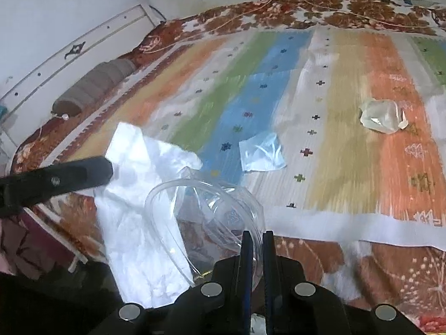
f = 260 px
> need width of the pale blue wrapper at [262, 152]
69 mm
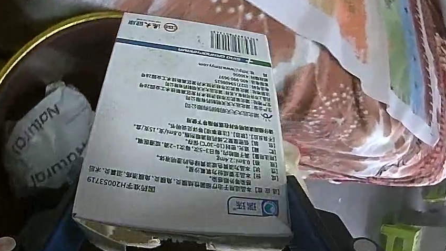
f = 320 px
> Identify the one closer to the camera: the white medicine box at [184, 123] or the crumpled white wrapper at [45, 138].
The white medicine box
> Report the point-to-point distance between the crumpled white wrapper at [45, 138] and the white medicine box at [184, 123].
311 mm
